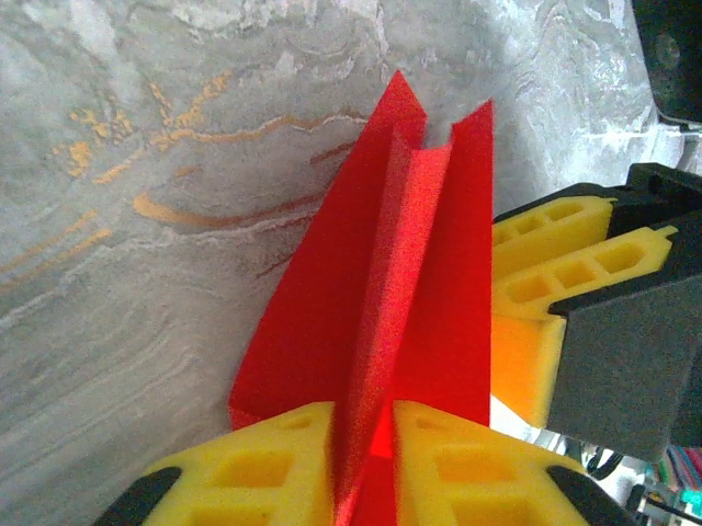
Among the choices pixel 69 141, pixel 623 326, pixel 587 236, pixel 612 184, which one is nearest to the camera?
pixel 69 141

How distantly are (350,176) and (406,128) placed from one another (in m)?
0.02

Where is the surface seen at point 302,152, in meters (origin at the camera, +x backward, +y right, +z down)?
(-0.097, -0.012, -0.025)

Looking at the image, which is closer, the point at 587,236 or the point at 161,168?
the point at 161,168

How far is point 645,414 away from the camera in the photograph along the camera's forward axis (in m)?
0.11

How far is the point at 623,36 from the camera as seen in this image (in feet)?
0.80

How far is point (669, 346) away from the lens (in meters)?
0.10

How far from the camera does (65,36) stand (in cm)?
6.2

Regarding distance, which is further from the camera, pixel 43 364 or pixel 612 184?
pixel 612 184

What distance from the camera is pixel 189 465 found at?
0.214 ft

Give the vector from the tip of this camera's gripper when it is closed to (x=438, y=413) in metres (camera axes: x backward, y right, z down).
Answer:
(0.011, 0.014, -0.007)

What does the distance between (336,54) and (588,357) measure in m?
0.09

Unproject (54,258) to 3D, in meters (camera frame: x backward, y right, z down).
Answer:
(-0.066, -0.047, -0.001)

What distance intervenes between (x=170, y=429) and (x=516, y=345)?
8.1 cm

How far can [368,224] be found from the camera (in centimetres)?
10.2

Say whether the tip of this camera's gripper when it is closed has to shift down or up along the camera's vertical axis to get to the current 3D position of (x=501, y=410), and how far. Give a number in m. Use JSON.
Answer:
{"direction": "down", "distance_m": 0.038}

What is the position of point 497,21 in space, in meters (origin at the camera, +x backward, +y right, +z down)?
(-0.145, 0.048, -0.082)

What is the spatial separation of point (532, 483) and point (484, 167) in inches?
3.05

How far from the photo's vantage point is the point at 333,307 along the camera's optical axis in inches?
3.79

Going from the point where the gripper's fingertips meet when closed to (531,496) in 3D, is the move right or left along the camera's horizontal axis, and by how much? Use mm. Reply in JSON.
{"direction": "right", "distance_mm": 22}

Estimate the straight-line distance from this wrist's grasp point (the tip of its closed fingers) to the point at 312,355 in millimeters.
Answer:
19

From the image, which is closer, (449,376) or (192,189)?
(192,189)

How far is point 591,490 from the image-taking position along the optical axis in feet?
0.19

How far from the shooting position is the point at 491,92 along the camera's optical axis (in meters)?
0.15

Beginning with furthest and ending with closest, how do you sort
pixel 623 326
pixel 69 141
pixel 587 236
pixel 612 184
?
1. pixel 612 184
2. pixel 587 236
3. pixel 623 326
4. pixel 69 141

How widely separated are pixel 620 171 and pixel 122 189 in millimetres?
313

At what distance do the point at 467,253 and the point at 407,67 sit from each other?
0.05m
